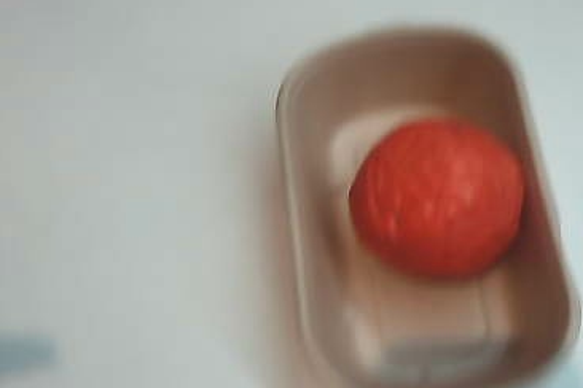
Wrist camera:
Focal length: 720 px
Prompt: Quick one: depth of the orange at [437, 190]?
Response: Close to 11.2 in.

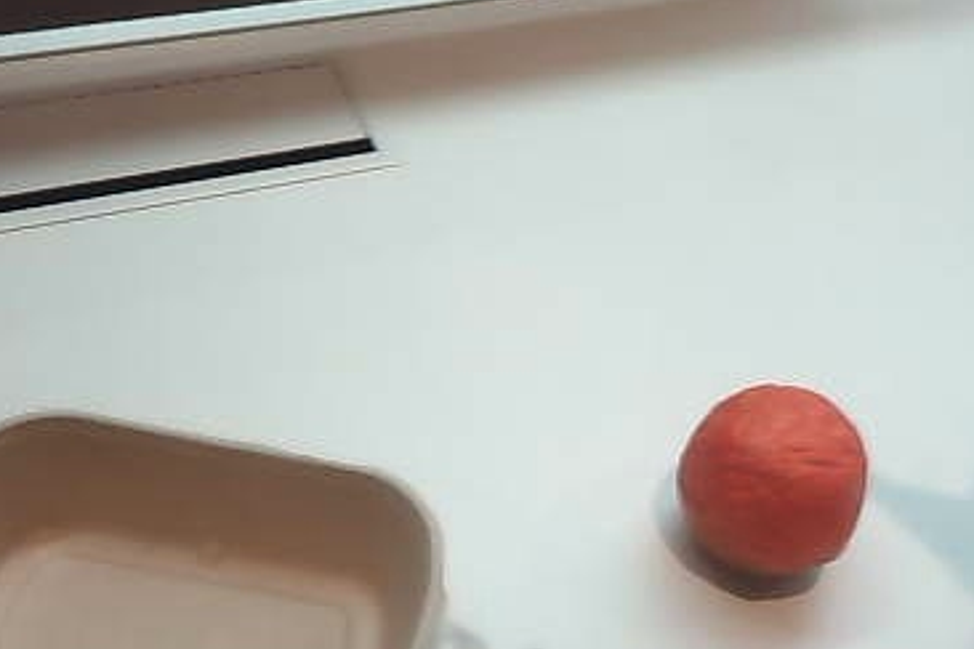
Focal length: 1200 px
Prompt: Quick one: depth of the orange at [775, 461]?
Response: Close to 17.8 in.

